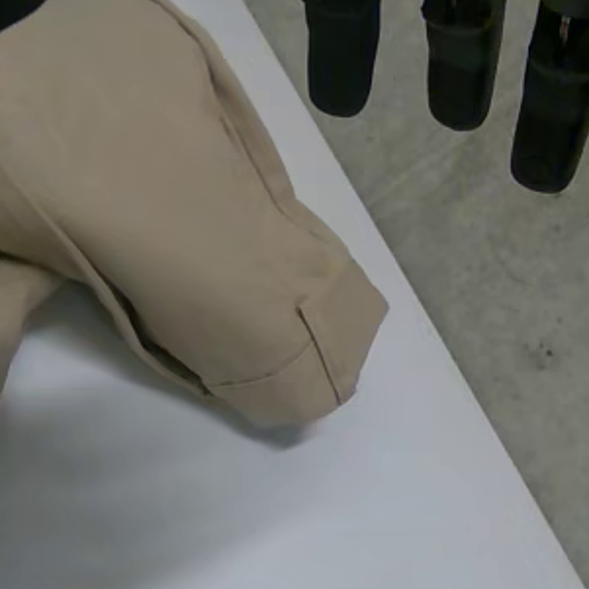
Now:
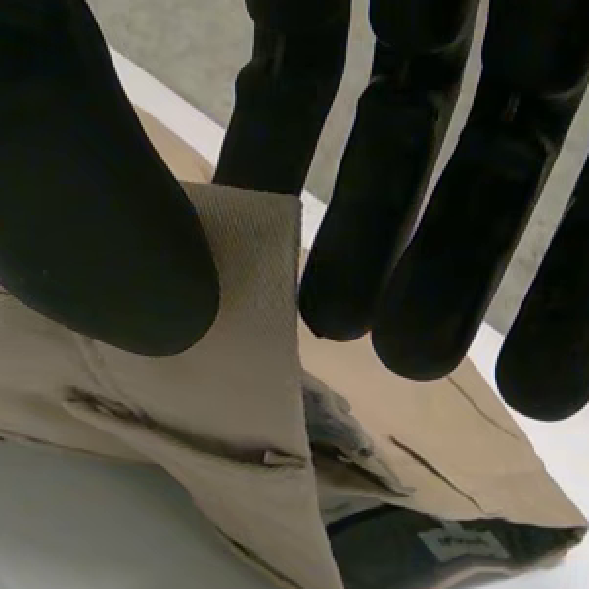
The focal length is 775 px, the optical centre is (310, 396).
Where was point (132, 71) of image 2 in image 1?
[238, 8]
